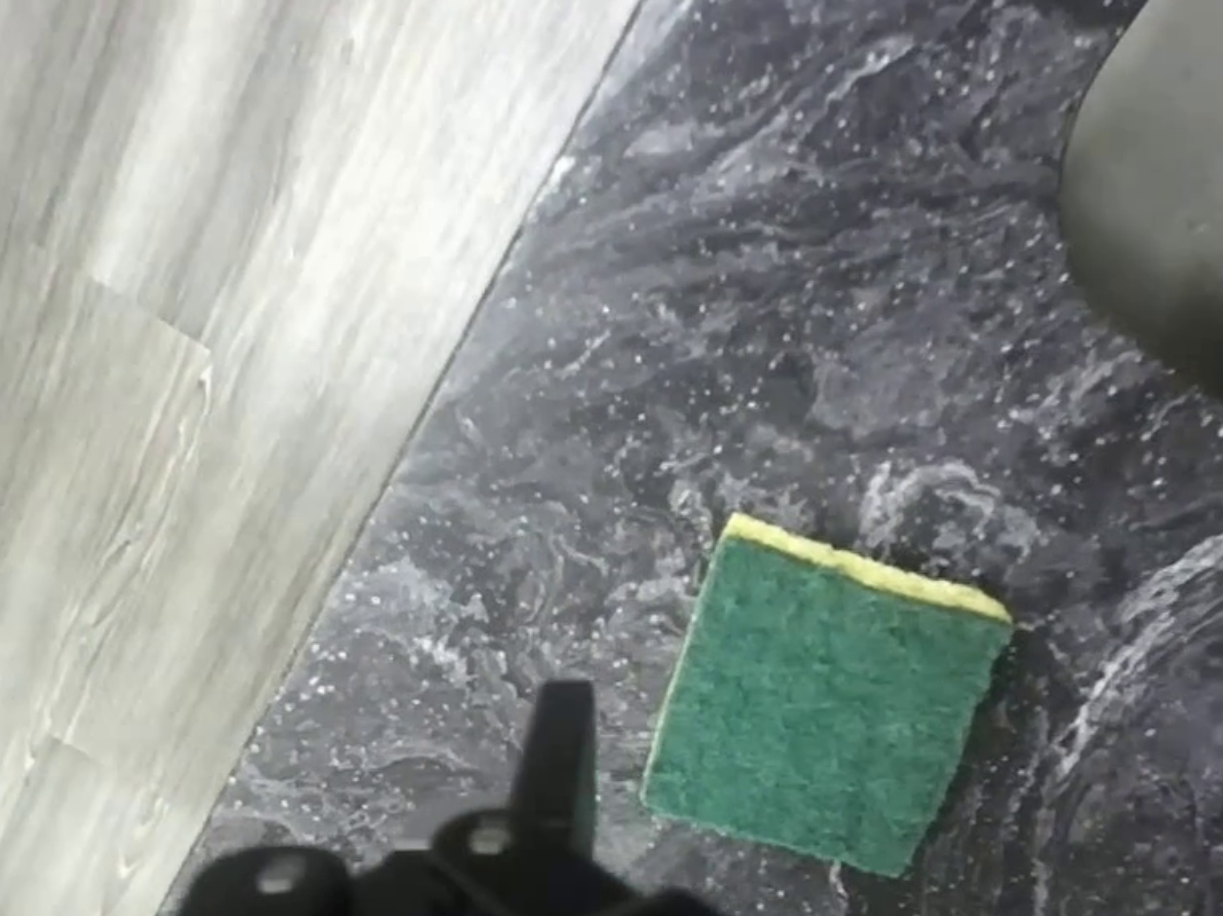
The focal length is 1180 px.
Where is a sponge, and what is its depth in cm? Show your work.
Pixel: (824, 706)
Edge pixels: (679, 658), (964, 748)
Apparent size = √((964 - 679)² + (748 - 658)²) = 299 px
Real size ≈ 7.2 cm
Distance = focal length · real size / apparent size = 1180 · 7.2 / 299 = 28.4 cm
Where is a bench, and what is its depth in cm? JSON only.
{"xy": [785, 321], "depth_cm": 26.4}
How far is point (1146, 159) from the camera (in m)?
0.375
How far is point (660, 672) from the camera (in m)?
0.303
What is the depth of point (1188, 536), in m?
0.274
